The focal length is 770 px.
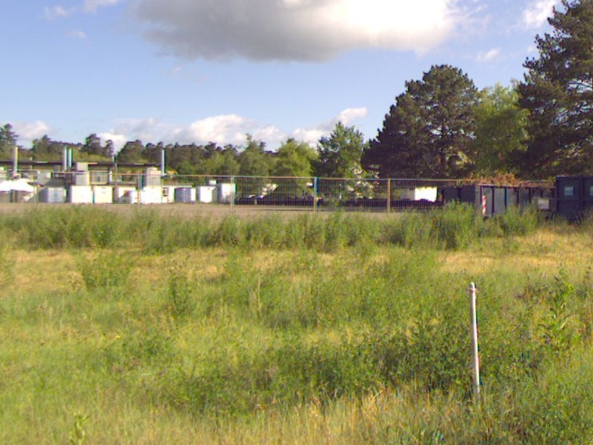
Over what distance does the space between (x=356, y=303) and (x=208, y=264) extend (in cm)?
584

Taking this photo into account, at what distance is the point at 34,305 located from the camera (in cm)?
865

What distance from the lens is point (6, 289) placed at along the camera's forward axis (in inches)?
439

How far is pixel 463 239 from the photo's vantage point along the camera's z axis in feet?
57.5

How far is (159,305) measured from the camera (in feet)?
28.5

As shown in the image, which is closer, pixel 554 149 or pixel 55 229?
pixel 55 229

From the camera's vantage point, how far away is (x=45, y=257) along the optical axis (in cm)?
1487

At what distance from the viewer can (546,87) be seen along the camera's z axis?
5945 centimetres

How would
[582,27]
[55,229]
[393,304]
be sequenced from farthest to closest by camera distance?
[582,27], [55,229], [393,304]

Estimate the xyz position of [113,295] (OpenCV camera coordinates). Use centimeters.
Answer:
(-208, 81, 949)

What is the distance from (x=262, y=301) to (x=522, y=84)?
2215 inches

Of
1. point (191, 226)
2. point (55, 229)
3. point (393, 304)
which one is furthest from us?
point (55, 229)

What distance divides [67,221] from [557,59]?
51744 millimetres

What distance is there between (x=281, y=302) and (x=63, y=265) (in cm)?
587

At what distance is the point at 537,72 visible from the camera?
5871 centimetres

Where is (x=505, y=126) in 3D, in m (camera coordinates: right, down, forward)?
(21.20, -9.29, 75.78)

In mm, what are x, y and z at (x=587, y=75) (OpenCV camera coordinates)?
(25103, -12180, 63525)

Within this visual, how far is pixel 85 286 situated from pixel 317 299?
3.14m

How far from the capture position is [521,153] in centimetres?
6181

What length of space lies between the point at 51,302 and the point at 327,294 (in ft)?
10.8

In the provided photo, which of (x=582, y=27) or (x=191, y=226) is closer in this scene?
(x=191, y=226)

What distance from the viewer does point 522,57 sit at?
62520mm

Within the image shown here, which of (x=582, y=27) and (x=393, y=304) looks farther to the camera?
(x=582, y=27)
